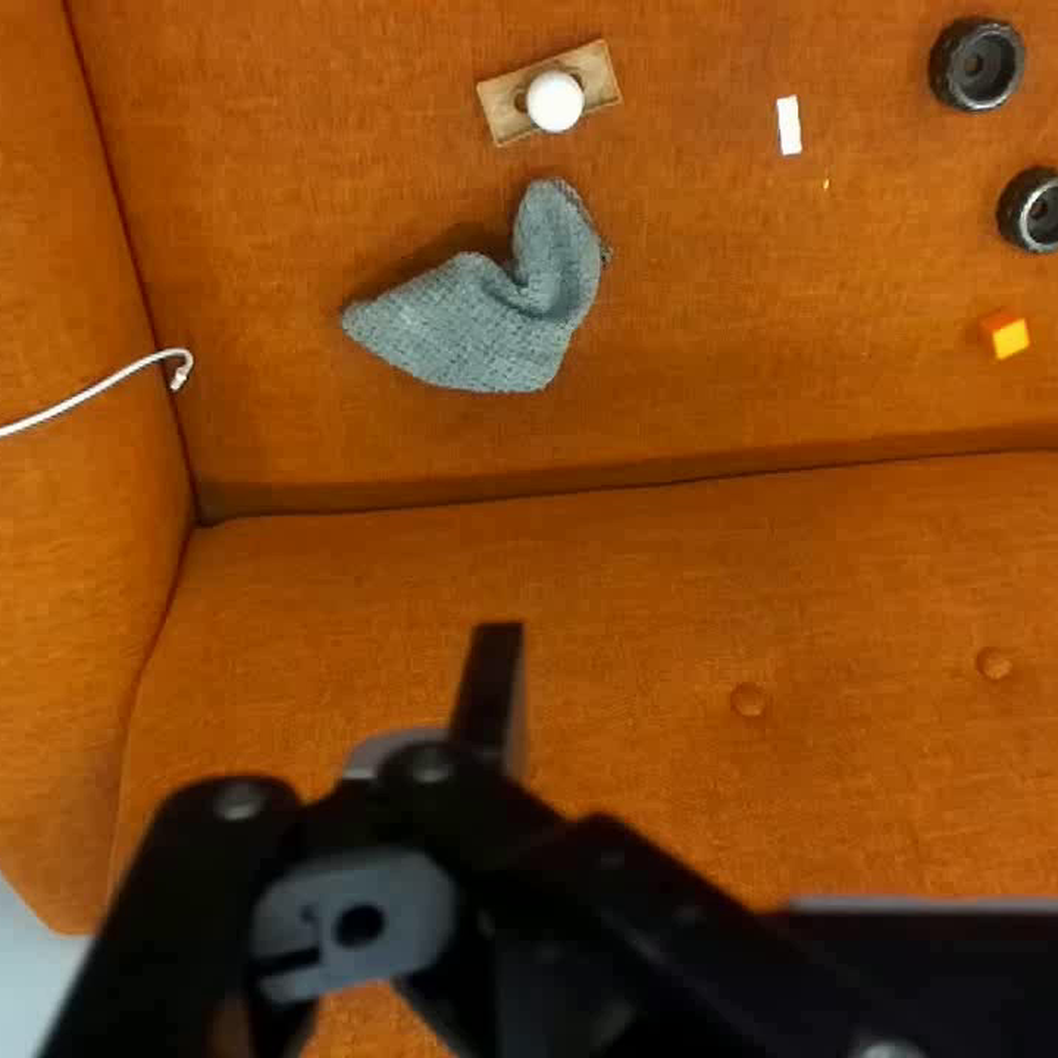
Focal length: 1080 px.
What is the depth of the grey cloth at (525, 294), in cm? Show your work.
True size ≈ 16.1 cm
Edge pixels: (408, 372), (601, 244)
Apparent size = √((601 - 408)² + (372 - 244)²) = 232 px
Depth = focal length × true size / apparent size = 1080 × 16.1 / 232 = 74.9 cm
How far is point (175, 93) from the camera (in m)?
0.687
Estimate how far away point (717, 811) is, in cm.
64.0
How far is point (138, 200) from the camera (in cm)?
71.2
